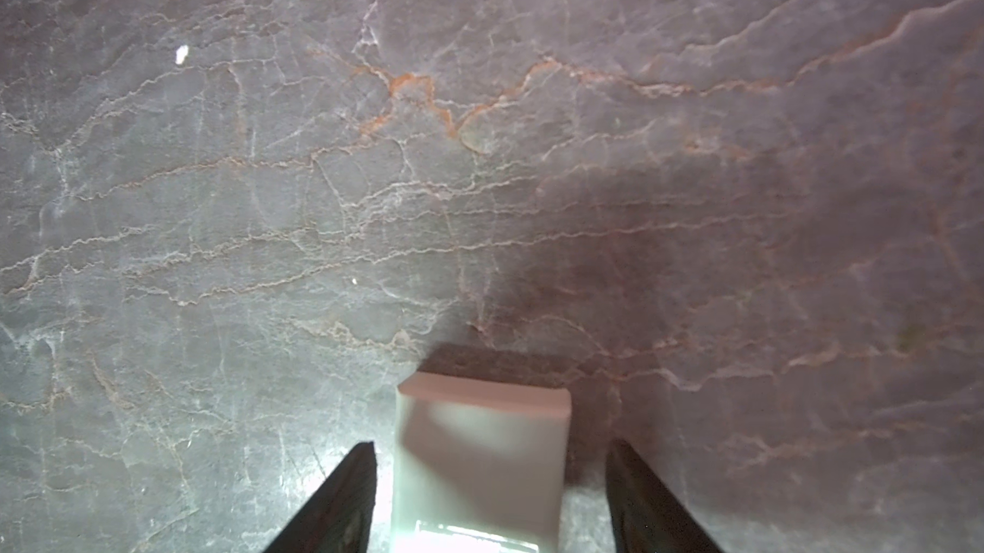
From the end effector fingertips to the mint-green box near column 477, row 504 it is 1.8 centimetres.
